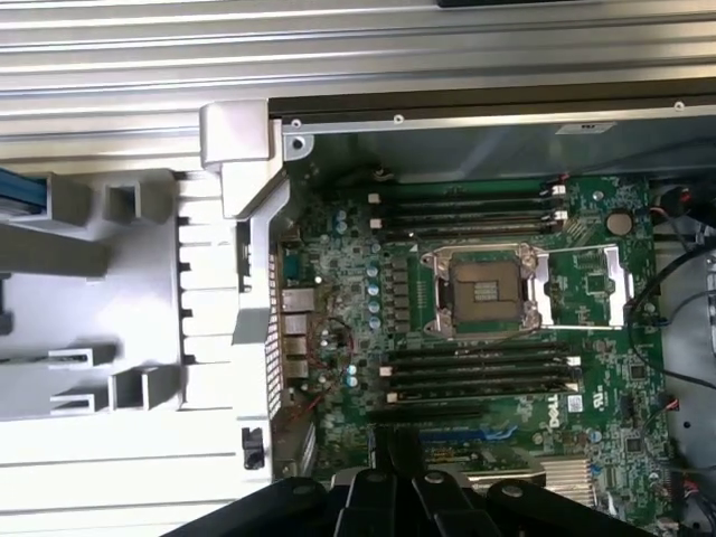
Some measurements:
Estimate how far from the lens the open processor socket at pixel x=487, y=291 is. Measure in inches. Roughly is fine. Approximately 14 inches
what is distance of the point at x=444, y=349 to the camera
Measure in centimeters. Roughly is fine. Approximately 35 centimeters
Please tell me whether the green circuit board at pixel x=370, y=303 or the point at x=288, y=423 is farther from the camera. The green circuit board at pixel x=370, y=303
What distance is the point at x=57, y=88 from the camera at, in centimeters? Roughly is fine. Approximately 39 centimeters
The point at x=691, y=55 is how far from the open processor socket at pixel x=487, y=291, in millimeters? Approximately 283 millimeters
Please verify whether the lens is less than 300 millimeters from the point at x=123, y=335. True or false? False
